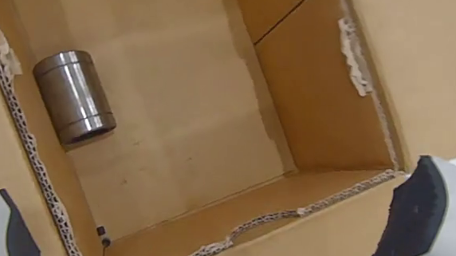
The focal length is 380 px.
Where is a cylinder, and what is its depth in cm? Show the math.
Position in the image: (73, 95)
Edge pixels: (57, 53), (90, 138)
Apparent span = sqrt((90 - 57)^2 + (138 - 53)^2) = 91 px
Actual span: about 7.4 cm
Depth = focal length * actual span / apparent span = 380 * 7.4 / 91 = 30.9 cm
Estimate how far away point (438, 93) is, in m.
0.26
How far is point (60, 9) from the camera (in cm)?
35.9
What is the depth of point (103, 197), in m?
0.36
